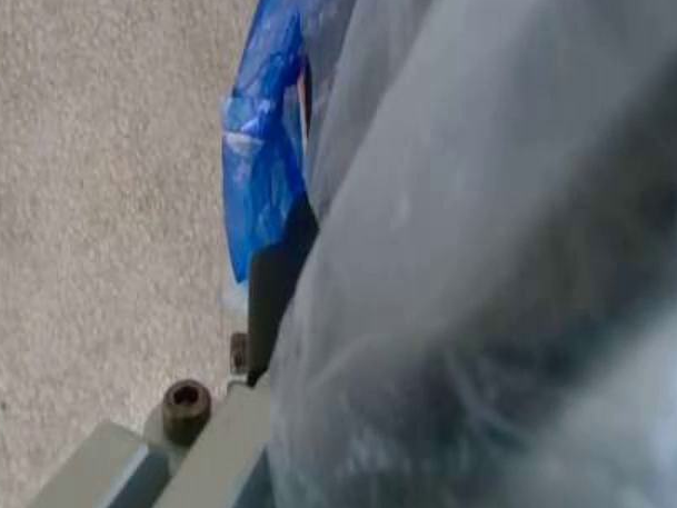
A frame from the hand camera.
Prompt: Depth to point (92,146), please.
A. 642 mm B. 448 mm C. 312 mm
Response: C. 312 mm

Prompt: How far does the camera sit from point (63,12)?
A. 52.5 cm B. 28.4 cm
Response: B. 28.4 cm

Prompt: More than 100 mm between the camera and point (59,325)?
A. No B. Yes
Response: B. Yes

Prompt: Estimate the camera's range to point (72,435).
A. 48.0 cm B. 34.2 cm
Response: B. 34.2 cm

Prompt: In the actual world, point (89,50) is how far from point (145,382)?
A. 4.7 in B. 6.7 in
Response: B. 6.7 in

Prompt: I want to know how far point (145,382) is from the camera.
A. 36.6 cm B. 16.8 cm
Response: A. 36.6 cm

